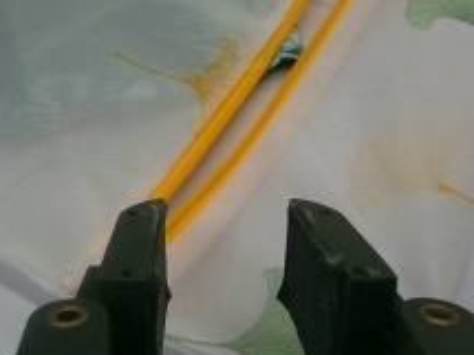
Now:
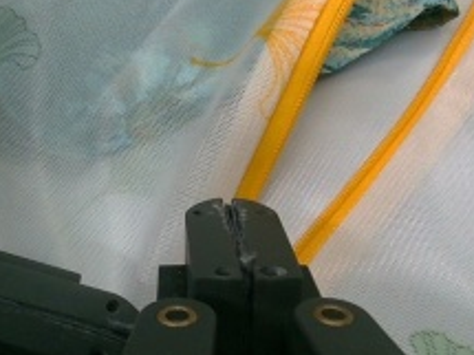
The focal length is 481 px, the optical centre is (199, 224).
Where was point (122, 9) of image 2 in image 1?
[70, 27]
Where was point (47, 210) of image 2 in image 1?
out of view
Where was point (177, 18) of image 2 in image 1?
[116, 38]
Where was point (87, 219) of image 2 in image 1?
[22, 183]
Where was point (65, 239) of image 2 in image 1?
[0, 198]
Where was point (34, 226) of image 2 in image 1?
out of view
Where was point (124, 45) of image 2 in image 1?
[69, 54]
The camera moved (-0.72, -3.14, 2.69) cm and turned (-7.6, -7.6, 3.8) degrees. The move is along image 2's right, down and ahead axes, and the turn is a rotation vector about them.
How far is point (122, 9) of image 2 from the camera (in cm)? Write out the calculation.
Match in image 1: (70, 27)
Lens distortion: small
Without the rotation = (70, 27) rotated by (7.6, 7.6, -3.8) degrees = (115, -38)
Parallax in y = -38 − 9 = -47 px
Pixels from centre = -38 − 224 = -262 px
Depth = (focal length × move down − pixels from centre × move ahead) / parallax = (481 × (-3.14) − (-262) × 2.69) / (-47) = (-1510.34 − (-704.78)) / (-47) = -805.56 / (-47) = 17.1 cm
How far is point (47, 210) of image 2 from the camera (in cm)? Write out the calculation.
Match in image 1: out of view, so can't triangulate
Depth ≈ 14.8 cm
